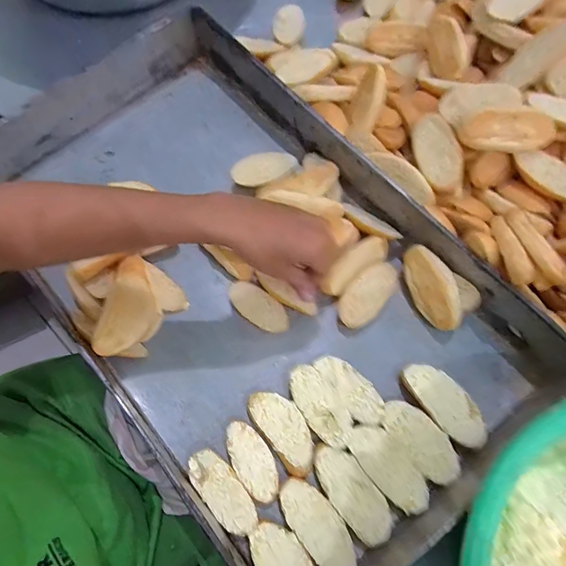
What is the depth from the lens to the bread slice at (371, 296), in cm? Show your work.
Edges: (393, 266), (342, 324)
Actual span across the view ≈ 8.6 cm
Apparent span = √((393 - 342)² + (324 - 266)²) = 77 px
Focal length ≈ 390 px
Distance from the camera = focal length × actual span / apparent span = 390 × 8.6 / 77 = 43.6 cm
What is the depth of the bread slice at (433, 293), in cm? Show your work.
Edges: (417, 244), (450, 330)
Actual span across the view ≈ 10.0 cm
Apparent span = √((450 - 417)² + (330 - 244)²) = 92 px
Distance from the camera = focal length × actual span / apparent span = 390 × 10.0 / 92 = 42.4 cm
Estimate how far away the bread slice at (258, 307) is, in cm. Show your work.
Edges: (230, 286), (287, 329)
Actual span across the view ≈ 8.0 cm
Apparent span = √((287 - 230)² + (329 - 286)²) = 71 px
Distance from the camera = focal length × actual span / apparent span = 390 × 8.0 / 71 = 43.9 cm
